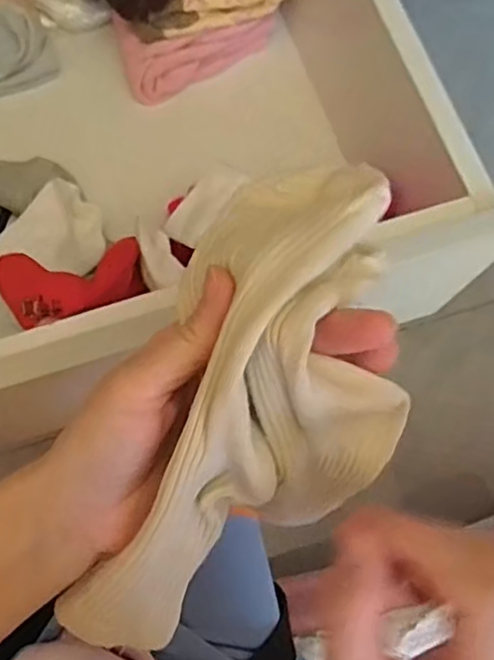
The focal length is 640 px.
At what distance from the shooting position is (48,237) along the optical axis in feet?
1.59

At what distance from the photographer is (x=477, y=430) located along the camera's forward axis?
4.214ft

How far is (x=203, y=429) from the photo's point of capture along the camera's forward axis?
233mm

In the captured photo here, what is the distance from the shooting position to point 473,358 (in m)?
1.32

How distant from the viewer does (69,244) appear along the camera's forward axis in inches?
19.73

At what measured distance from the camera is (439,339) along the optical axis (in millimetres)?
1339

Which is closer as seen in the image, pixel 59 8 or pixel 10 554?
pixel 10 554

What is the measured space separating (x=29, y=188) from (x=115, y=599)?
383 mm

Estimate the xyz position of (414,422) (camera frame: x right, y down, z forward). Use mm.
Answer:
(324, 191, 1344)

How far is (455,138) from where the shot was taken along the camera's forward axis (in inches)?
18.82

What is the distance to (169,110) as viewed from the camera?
61.9cm

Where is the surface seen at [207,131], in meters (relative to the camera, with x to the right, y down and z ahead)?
(-0.042, -0.181, 0.623)

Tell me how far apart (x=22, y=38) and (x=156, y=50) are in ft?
0.39

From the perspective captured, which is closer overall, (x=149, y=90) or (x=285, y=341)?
(x=285, y=341)

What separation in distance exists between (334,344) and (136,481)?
95 mm

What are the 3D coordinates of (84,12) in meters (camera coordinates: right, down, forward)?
(-0.160, -0.301, 0.632)

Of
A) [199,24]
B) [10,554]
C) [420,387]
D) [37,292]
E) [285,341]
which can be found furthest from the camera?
[420,387]

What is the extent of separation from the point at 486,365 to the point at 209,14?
925 millimetres

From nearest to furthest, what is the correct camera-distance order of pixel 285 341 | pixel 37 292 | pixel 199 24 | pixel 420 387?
1. pixel 285 341
2. pixel 37 292
3. pixel 199 24
4. pixel 420 387

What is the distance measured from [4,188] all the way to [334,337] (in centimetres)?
39.5

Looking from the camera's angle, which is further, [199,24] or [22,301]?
[199,24]

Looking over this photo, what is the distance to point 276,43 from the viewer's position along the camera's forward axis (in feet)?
2.12

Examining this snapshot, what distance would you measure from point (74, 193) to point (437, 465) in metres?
1.00
